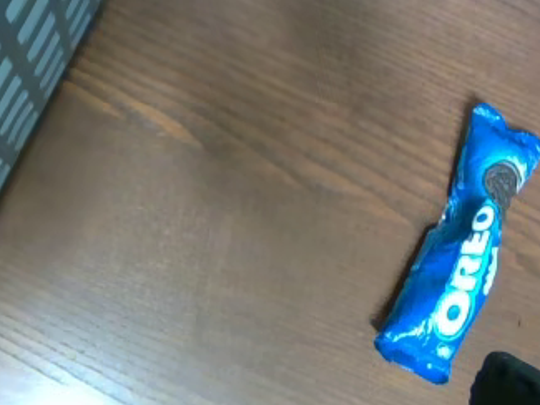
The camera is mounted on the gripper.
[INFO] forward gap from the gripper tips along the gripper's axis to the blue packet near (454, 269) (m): 0.216
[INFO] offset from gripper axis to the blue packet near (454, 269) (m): 0.154 to the right, then 0.124 down
